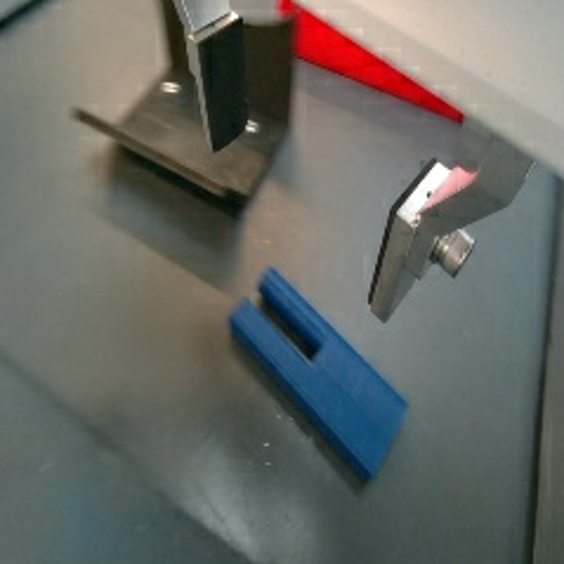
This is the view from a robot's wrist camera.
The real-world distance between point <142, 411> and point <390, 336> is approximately 149 millimeters.
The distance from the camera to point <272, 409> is 207 millimeters.
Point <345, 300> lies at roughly 238 millimeters from the camera.
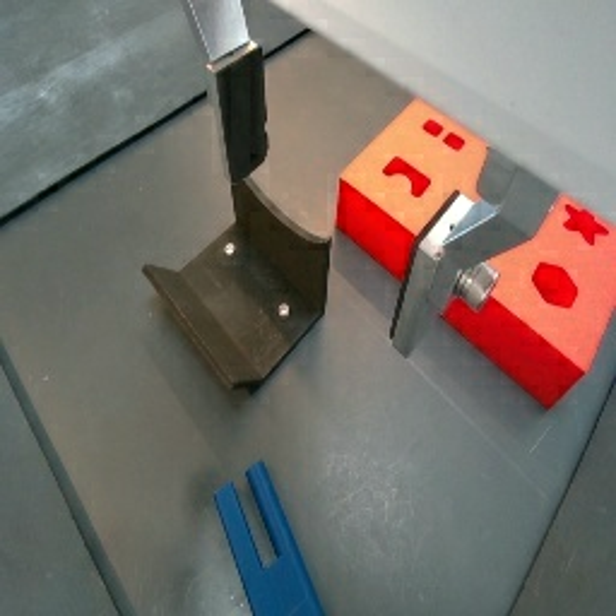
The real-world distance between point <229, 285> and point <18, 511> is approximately 197 millimeters.
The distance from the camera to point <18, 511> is 242 millimeters.
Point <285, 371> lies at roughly 319 millimeters from the camera.
